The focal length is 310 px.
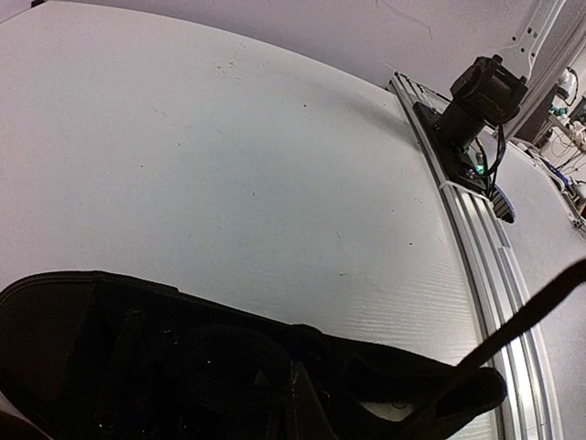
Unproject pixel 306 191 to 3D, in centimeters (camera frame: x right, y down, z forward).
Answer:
(1.8, -2.0, 26.5)

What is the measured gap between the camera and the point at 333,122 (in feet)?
1.19

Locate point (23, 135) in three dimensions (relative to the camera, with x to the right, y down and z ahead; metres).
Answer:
(-0.222, -0.067, 0.195)

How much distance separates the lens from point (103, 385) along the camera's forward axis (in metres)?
0.09

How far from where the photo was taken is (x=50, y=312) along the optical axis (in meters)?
0.10

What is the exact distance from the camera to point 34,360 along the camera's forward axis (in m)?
0.09

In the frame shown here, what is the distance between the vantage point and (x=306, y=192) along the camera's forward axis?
0.865ft

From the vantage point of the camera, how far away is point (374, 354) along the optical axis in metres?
0.14

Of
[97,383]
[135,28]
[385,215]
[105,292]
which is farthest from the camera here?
[135,28]

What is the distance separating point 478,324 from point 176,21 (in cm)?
58.6

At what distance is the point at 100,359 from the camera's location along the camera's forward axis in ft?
0.32

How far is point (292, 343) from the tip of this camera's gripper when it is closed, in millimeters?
43

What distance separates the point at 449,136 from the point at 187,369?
1.443 ft

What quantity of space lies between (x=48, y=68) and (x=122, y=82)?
0.10 m

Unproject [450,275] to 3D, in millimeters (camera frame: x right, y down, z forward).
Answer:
(155, 57, 262)

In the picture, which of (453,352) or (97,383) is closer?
(97,383)

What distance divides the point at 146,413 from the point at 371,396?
107 mm

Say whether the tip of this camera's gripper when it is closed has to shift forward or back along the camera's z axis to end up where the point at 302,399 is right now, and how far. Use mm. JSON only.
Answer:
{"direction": "back", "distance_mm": 25}

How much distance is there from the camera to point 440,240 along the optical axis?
0.952ft

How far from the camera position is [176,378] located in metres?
0.10

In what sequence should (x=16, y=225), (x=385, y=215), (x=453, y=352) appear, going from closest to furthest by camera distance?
1. (x=16, y=225)
2. (x=453, y=352)
3. (x=385, y=215)

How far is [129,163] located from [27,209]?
0.09 m

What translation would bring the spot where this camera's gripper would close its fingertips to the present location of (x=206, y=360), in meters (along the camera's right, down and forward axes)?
(-0.032, 0.007, 0.019)

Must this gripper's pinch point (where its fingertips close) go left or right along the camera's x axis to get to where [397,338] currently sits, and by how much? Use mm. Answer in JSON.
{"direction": "right", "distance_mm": 80}

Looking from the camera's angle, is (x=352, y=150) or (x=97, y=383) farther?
(x=352, y=150)

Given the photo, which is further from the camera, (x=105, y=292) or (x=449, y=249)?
(x=449, y=249)

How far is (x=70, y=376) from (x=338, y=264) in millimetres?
184
